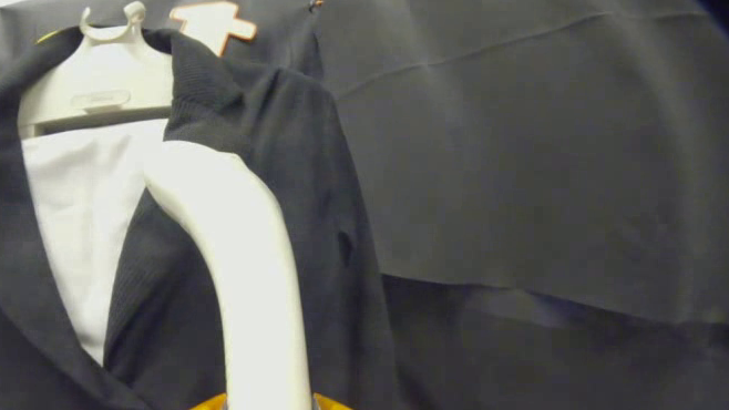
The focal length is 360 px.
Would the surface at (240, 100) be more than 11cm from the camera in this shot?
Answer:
Yes.
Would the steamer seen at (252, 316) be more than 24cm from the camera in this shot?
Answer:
No.
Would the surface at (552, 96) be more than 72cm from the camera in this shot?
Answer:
No.
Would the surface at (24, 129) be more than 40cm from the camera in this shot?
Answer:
No.
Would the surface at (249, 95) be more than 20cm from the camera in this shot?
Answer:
Yes.
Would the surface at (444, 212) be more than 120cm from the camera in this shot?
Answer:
No.
